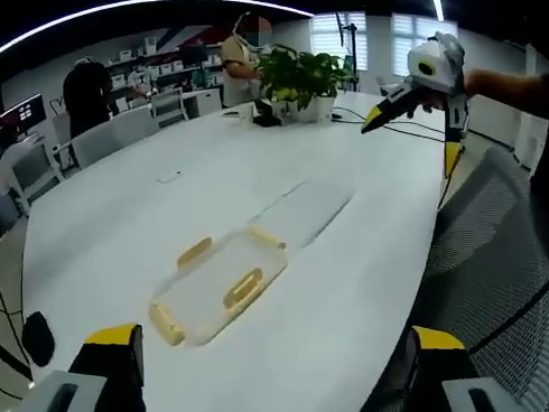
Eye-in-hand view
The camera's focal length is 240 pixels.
Between point column 438, row 217 and the white table near column 303, row 346, which is further from where the shot was taken? Use a full sentence.
Answer: When the white table near column 303, row 346 and point column 438, row 217 are compared by camera distance, the farther is point column 438, row 217.
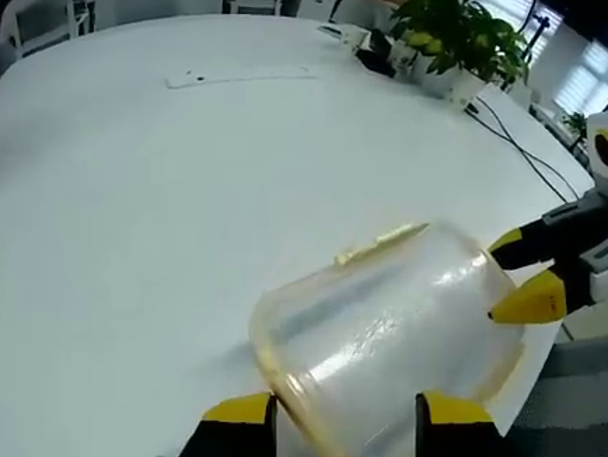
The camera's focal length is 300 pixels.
Between the white table near column 115, row 192 and point column 426, row 192, which is further from where the shot was taken? Use a full sentence.
Answer: When point column 426, row 192 and the white table near column 115, row 192 are compared by camera distance, the farther is point column 426, row 192.
